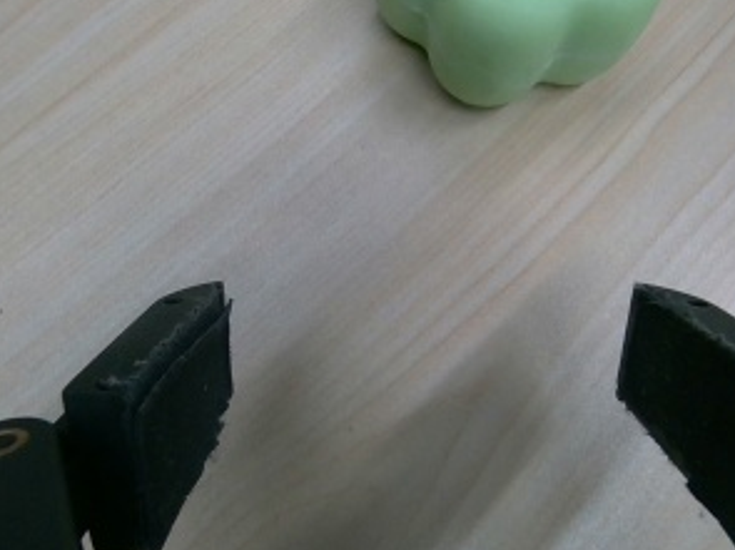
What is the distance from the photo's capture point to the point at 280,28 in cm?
14.4

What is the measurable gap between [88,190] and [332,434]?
0.272ft

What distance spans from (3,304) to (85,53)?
6.7 centimetres

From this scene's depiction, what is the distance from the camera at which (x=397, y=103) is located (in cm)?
13.9

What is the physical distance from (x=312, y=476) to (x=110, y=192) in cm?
8.3

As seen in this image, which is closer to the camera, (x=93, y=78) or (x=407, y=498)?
(x=407, y=498)

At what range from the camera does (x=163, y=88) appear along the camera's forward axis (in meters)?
0.14

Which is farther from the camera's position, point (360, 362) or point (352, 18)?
point (352, 18)

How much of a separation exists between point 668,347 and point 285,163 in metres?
0.09

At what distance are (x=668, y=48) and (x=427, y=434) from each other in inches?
4.79

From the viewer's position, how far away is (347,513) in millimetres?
115

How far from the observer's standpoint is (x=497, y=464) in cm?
11.8

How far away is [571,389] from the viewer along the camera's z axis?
12.2cm

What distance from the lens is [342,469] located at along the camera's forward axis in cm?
11.7

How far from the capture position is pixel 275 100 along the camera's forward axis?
0.14 metres

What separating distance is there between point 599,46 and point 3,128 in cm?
14.3

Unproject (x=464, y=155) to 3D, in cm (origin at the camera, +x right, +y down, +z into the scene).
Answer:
(2.4, -3.0, 13.6)

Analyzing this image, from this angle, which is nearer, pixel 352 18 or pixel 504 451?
pixel 504 451

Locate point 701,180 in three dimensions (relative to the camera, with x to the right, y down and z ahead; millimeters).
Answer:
(85, -24, 135)

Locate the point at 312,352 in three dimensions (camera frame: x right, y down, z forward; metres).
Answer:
(-0.012, 0.018, 0.123)

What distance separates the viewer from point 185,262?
12.8 centimetres
